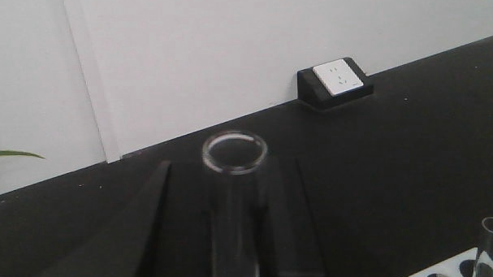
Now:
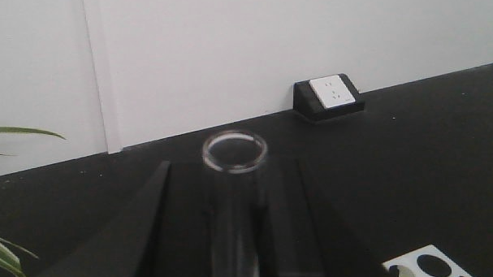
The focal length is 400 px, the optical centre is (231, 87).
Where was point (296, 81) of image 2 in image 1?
[299, 69]
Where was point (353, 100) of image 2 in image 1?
[361, 84]
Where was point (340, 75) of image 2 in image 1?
[345, 58]
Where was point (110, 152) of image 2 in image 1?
[109, 161]
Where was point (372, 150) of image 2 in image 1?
[385, 136]
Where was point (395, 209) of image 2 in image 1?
[416, 198]
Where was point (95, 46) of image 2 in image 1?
[82, 51]
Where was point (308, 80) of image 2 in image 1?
[311, 67]
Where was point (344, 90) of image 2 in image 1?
[351, 74]
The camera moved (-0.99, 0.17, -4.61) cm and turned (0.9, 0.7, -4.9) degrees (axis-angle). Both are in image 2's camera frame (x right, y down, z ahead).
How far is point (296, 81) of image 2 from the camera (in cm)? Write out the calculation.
Match in image 1: (299, 69)
Lens distortion: small
Without the rotation = (299, 69) rotated by (-0.9, -0.7, 4.9) degrees = (295, 81)
Parallax in x = 295 − 296 = -1 px, too small to triangulate
Depth by eye ≈ 97.6 cm
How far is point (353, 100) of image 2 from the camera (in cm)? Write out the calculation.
Match in image 1: (361, 84)
Lens distortion: small
Without the rotation = (361, 84) rotated by (-0.9, -0.7, 4.9) degrees = (355, 101)
Parallax in x = 355 − 353 = 2 px, too small to triangulate
Depth by eye ≈ 95.8 cm
